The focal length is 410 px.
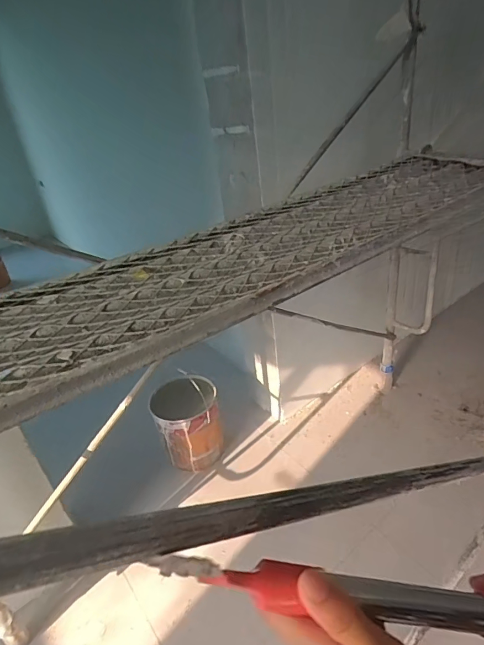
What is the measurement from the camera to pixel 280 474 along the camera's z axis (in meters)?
1.791

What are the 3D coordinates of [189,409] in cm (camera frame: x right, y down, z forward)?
(-25.3, 42.1, 197.2)

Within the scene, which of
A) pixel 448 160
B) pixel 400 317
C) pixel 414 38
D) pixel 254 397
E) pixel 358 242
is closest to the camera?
pixel 358 242

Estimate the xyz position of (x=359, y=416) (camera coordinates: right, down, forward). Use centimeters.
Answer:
(61.3, 49.2, 213.0)

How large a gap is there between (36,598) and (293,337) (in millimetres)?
1444

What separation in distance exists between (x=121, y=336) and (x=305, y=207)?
736 millimetres

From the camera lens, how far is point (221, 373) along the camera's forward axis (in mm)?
2293

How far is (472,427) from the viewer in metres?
2.010

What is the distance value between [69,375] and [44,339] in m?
0.172

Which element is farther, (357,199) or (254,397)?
(254,397)

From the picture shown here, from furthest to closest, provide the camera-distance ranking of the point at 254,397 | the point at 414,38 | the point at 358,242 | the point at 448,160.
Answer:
the point at 254,397 → the point at 414,38 → the point at 448,160 → the point at 358,242

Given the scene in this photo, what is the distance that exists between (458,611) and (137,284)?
768 millimetres

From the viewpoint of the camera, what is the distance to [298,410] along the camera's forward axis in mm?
2180

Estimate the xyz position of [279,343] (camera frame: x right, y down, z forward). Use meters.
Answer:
(0.171, 0.094, 1.846)

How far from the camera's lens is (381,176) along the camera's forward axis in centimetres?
142.4

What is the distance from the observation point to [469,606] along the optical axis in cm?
25.4

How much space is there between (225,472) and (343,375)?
90.2 centimetres

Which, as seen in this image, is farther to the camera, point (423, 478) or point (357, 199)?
point (357, 199)

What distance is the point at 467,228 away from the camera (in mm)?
1114

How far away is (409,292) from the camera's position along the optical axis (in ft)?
6.540

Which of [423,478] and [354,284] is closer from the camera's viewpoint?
[423,478]

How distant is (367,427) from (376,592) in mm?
1875

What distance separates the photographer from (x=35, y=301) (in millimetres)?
814
